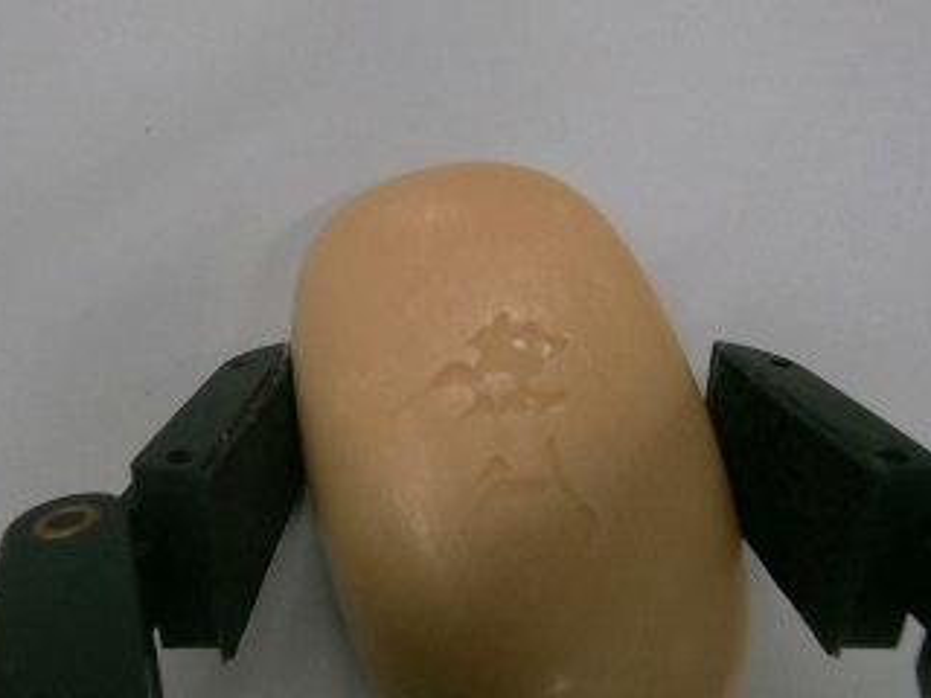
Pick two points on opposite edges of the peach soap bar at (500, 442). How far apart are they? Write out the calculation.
True size ~ 5.2 cm
Edge pixels: (310, 470), (705, 414)
Size in pixels = sqrt((705 - 310)**2 + (470 - 414)**2) = 399 px
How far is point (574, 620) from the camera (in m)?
0.071
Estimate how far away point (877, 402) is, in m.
0.113
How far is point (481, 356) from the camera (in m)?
0.078
